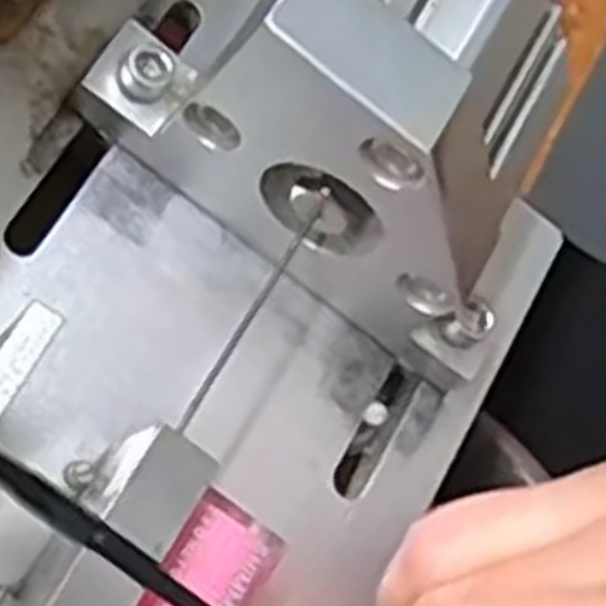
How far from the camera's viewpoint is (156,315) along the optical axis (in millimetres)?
257

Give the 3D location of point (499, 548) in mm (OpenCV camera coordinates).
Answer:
(34, 42, 211)

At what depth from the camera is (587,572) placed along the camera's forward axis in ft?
0.646

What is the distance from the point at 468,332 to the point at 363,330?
23 millimetres

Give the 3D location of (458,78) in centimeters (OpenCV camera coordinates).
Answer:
(2.8, -4.0, 22.1)

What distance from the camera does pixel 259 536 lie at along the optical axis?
23.2 cm

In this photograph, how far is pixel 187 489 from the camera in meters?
0.218

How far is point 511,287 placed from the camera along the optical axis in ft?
0.991

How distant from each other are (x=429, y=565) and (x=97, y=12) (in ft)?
0.459

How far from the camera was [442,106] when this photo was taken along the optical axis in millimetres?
217

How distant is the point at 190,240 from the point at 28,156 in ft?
0.131

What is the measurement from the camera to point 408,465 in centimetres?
27.4

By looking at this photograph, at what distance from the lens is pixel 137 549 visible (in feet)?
0.687

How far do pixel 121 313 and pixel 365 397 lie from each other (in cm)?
5.9

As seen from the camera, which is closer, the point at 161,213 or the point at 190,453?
the point at 190,453

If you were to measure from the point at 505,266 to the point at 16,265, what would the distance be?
4.86 inches

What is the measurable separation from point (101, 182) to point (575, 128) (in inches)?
41.48

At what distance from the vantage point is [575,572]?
0.197 meters

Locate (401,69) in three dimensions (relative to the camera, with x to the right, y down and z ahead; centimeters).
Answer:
(1.7, -4.1, 21.6)
